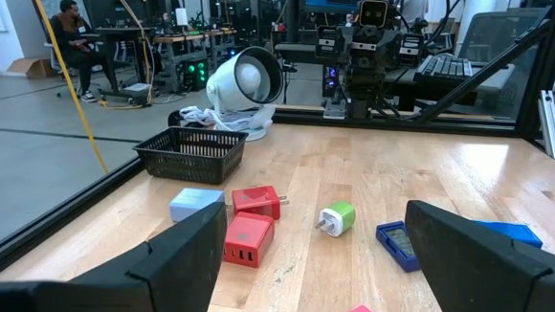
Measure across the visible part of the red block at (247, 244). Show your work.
Physical size ≈ 5.8 cm
Edges: (243, 265), (253, 214)
Size in pixels = sqrt((253 - 243)^2 + (265 - 214)^2) = 52 px
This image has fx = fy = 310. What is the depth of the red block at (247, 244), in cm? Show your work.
Distance from the camera = focal length * physical size / size in pixels = 310 * 5.8 / 52 = 34.6 cm
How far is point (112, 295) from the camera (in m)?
0.049
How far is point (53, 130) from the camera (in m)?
3.293
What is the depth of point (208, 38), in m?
5.351
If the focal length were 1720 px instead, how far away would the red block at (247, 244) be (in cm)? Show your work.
Distance from the camera = focal length * physical size / size in pixels = 1720 * 5.8 / 52 = 191.8 cm
